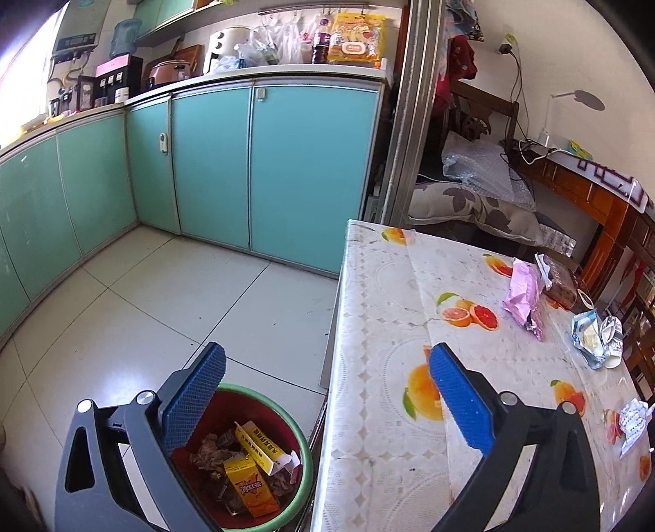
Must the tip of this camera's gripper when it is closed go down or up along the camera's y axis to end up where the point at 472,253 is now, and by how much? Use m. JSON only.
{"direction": "up", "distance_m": 0.070}

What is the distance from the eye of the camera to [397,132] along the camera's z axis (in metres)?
0.430

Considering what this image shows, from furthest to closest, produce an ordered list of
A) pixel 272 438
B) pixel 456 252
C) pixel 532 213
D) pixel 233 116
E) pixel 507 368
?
pixel 233 116, pixel 532 213, pixel 272 438, pixel 456 252, pixel 507 368

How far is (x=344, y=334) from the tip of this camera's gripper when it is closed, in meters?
0.076

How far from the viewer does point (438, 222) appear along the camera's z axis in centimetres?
67.5

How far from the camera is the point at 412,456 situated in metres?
0.125

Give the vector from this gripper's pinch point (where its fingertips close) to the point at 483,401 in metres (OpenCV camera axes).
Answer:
(0.051, 0.006, -0.067)

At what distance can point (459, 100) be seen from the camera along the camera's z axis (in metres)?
0.826

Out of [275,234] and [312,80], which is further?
[275,234]

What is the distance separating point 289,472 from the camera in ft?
1.108

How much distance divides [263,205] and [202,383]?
2.869 ft

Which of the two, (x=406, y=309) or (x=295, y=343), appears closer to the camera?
(x=406, y=309)

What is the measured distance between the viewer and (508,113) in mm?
764

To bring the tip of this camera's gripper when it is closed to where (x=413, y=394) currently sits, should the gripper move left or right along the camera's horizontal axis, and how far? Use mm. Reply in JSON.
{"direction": "right", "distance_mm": 64}

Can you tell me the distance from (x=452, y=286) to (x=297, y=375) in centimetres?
51.1

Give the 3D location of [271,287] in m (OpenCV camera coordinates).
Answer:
(-0.209, 0.045, 0.917)

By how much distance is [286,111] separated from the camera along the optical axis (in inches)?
26.16

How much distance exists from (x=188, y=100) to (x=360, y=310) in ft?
3.375

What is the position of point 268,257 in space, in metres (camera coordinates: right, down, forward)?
(-0.246, -0.077, 1.017)

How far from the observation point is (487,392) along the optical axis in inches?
2.65

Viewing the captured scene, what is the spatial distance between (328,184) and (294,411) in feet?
2.202

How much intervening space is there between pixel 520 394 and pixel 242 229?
1.012 metres

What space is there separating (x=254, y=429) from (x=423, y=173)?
0.830m

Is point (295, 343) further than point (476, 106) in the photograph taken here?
No

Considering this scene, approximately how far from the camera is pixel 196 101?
2.264 ft

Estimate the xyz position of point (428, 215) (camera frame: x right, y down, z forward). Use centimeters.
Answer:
(28.6, -17.1, 66.7)

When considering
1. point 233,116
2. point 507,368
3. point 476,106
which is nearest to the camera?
point 507,368
